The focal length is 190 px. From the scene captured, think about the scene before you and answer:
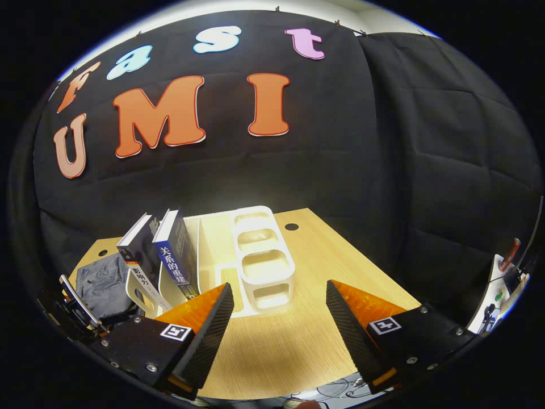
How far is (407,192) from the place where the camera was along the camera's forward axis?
26.93 inches

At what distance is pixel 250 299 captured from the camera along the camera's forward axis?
0.32 metres

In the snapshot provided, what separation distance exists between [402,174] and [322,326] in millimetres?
791

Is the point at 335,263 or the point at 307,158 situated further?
the point at 307,158

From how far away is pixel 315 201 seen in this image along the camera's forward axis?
88.1 centimetres

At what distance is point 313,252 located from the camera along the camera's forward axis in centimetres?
56.0

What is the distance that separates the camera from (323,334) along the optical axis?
26.4 centimetres

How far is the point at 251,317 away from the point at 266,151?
632 millimetres

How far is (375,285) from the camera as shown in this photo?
0.38 meters

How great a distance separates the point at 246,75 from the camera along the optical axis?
0.51m

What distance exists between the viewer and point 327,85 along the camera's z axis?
0.61m

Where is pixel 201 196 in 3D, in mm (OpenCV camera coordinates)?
(-286, -39, 691)

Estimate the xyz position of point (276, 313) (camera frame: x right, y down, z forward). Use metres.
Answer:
(0.010, 0.271, 0.331)

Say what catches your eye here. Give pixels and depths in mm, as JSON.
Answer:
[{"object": "bookshelf", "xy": [261, 266], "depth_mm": 321}]

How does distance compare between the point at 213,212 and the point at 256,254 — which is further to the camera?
the point at 213,212

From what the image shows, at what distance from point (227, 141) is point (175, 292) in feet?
1.88

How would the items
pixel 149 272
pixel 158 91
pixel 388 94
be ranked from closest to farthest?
pixel 149 272, pixel 158 91, pixel 388 94

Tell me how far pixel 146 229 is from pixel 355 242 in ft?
3.88
